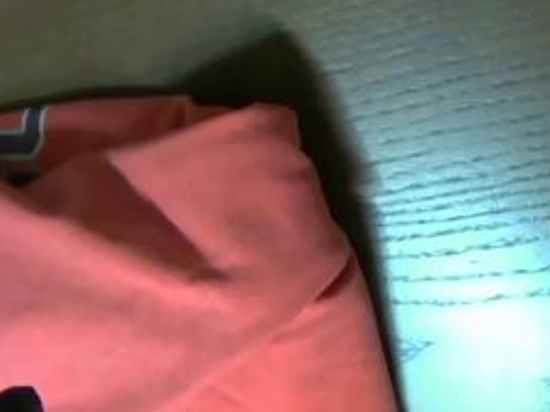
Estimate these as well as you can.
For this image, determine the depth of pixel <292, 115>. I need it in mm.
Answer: 225 millimeters.
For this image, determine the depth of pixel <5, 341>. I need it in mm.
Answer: 257 millimeters.
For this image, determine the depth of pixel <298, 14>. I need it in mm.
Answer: 222 millimeters.
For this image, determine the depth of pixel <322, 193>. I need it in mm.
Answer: 230 millimeters.
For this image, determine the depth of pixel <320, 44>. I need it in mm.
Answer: 223 millimeters.
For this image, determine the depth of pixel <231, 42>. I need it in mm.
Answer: 233 millimeters.
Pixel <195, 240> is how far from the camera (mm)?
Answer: 232 millimeters.
